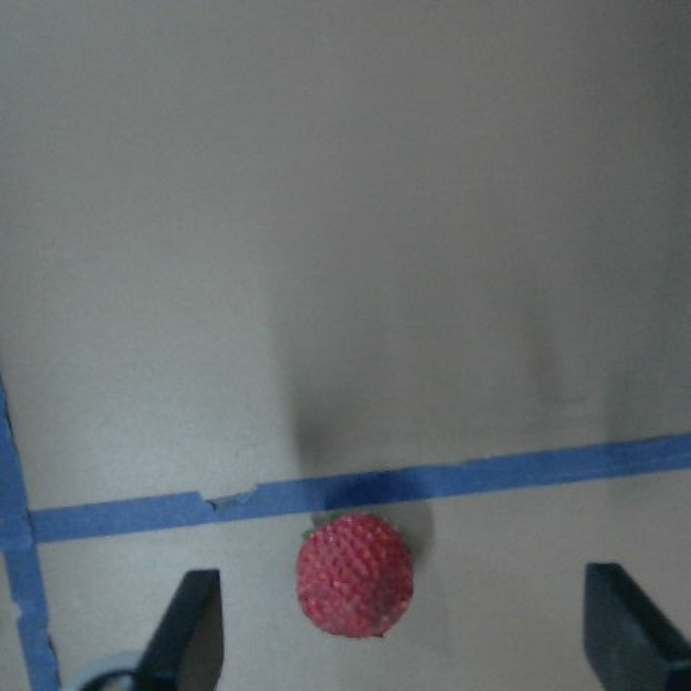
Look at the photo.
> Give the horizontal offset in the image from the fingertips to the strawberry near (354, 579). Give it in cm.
It comes to 1.1 cm to the left.
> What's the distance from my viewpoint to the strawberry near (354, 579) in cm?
It's about 16.4 cm away.
